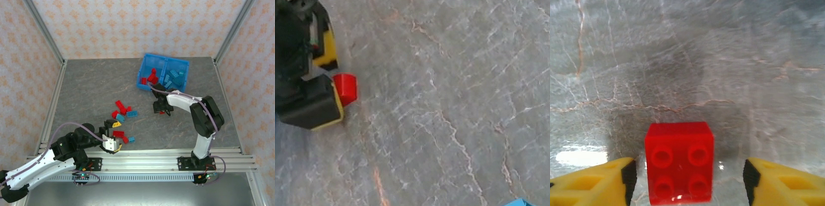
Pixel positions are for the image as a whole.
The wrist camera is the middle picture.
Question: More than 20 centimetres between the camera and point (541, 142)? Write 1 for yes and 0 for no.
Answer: 1

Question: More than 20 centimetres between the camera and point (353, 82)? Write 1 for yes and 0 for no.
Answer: 1

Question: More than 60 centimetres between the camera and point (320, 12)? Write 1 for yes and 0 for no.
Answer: 0

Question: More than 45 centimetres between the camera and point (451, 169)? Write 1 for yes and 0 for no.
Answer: 0

